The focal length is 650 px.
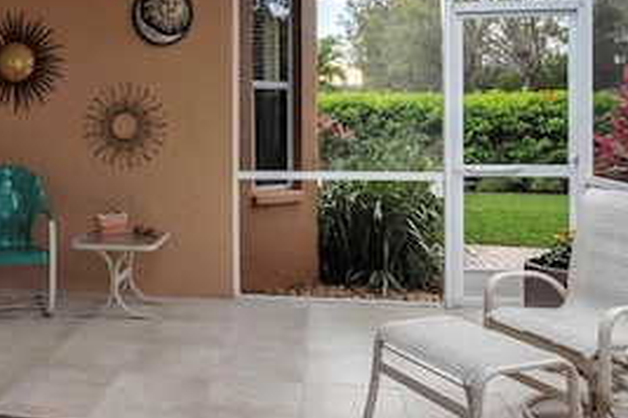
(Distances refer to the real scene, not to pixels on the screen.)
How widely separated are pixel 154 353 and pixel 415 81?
251 cm

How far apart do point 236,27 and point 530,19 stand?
1.95 metres

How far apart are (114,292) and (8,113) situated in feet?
5.07

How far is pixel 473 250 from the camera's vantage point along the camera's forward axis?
4.68 m

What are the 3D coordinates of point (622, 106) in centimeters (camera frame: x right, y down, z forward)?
(174, -62, 404)

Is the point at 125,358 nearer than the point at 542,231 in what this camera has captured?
Yes

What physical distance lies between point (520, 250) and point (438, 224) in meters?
0.55

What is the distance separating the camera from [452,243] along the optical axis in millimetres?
4655

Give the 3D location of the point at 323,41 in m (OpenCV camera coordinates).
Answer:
(0.05, -1.23, 4.68)

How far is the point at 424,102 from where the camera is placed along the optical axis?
4.59m

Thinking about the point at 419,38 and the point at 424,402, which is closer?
the point at 424,402

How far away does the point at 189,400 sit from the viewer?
117 inches

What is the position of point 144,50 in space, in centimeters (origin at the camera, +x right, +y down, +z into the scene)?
(-121, -113, 442)

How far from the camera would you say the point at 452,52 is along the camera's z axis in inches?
176

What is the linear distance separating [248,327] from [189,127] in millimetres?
1435

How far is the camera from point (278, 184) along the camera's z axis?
4.83m

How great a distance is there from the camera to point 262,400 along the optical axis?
302cm

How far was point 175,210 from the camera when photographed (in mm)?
4560

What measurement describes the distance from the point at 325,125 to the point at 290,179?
47 cm

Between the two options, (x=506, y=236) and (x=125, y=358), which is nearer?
(x=125, y=358)

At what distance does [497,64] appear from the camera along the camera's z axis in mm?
4489
